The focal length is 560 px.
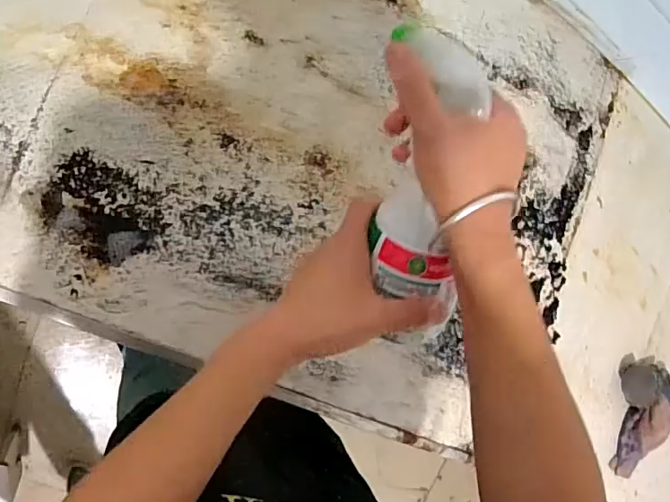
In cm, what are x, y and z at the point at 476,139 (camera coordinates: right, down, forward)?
(8.0, -6.4, 30.1)

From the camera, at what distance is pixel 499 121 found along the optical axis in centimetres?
30.4

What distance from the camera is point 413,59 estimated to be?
12.31 inches

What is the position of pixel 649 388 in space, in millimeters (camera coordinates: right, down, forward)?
(489, 178, 732)

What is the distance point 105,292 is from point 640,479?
0.90m

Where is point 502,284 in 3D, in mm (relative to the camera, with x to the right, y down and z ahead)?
(93, 16, 299)

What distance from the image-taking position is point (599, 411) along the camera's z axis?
744 mm

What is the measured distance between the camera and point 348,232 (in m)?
0.38

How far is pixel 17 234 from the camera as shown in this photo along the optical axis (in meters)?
0.46

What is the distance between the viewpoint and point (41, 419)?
1152 mm

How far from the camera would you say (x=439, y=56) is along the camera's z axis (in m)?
0.31

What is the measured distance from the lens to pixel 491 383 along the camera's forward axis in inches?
11.87

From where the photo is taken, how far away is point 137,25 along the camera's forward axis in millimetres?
487
